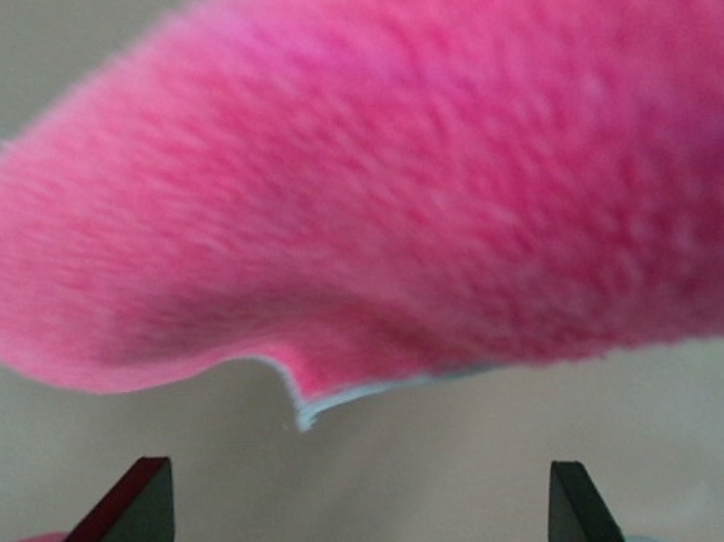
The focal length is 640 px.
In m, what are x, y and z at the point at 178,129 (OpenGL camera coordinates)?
(-0.038, 0.029, -0.133)

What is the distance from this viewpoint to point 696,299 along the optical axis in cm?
12.7

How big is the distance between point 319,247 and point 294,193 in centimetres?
1.5

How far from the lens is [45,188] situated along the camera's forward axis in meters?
0.150

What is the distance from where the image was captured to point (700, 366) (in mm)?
579

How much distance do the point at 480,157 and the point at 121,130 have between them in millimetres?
76

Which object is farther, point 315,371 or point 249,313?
point 315,371

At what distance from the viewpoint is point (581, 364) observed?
511 mm

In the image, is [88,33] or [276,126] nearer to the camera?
[276,126]

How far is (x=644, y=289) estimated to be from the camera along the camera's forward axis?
12.7 centimetres

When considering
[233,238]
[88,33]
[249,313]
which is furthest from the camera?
[88,33]

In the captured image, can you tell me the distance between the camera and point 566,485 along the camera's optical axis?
136 mm

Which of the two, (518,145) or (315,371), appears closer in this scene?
(518,145)

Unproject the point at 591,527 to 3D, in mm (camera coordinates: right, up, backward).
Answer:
(43, -48, -119)

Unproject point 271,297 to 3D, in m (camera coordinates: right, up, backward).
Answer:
(-0.023, -0.006, -0.164)

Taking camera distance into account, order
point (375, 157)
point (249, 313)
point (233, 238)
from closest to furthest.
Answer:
1. point (375, 157)
2. point (233, 238)
3. point (249, 313)

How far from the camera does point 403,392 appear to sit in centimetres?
43.3

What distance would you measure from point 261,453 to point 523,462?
201mm

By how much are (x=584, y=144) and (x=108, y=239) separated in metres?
0.109

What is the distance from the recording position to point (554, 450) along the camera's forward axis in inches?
19.19

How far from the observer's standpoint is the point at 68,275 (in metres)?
0.164

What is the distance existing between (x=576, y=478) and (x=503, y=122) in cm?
7.9

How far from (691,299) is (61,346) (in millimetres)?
162
